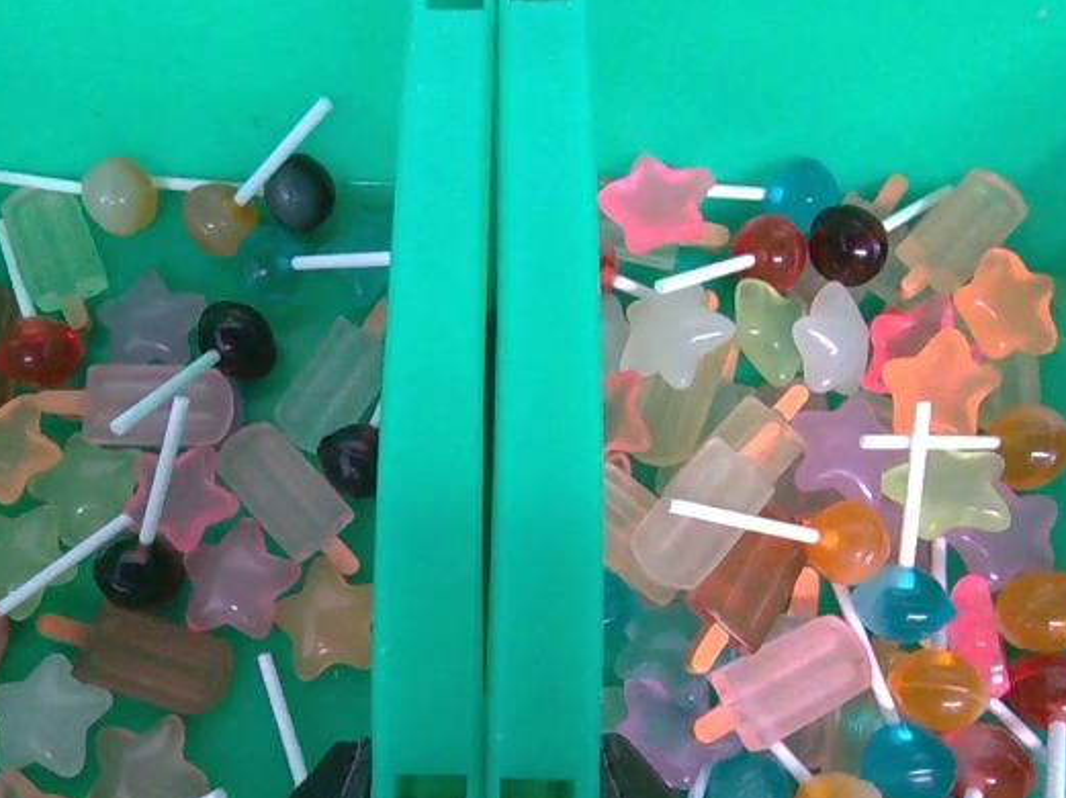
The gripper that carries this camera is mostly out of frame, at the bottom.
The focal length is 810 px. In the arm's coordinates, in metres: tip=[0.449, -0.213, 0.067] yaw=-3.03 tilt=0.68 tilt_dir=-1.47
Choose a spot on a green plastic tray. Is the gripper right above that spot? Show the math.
Green plastic tray: pixel (927, 86)
Where the gripper would land: (479, 784)
Error right in the picture ~ 0.078 m
Error up in the picture ~ 0.110 m
Picture right, in the arm's axes = (cos(yaw), sin(yaw)) = (cos(-3.03), sin(-3.03)) = (-0.994, -0.111)
Picture up, in the arm's axes = (-sin(yaw), cos(yaw)) = (0.111, -0.994)
Move = error right * picture right + error up * picture up = 0.078 * (-0.994, -0.111) + 0.110 * (0.111, -0.994) = (-0.065, -0.118) m
New position = tip + move = (0.449, -0.213) + (-0.065, -0.118) = (0.384, -0.331) m
Length of the move = sqrt((-0.065)**2 + (-0.118)**2) = 0.135 m
Lined up (within 0.02 m)? 0.135 >= 0.02, so no
